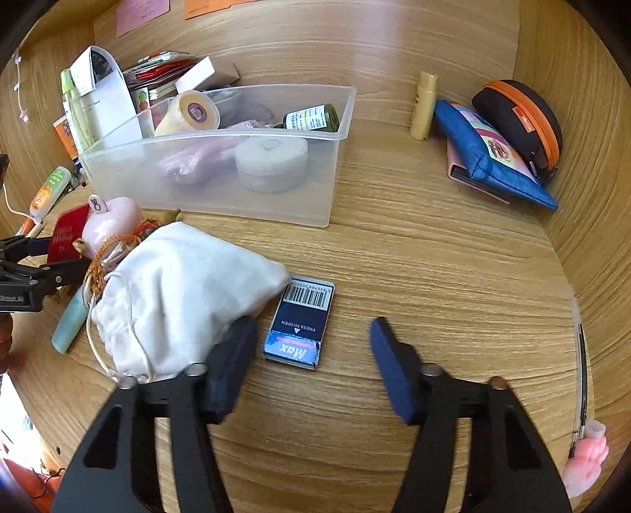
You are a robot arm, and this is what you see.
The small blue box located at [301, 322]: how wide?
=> around 2.6cm
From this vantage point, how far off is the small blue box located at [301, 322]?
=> around 11.8cm
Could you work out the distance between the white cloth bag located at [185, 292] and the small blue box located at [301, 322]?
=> around 5.7cm
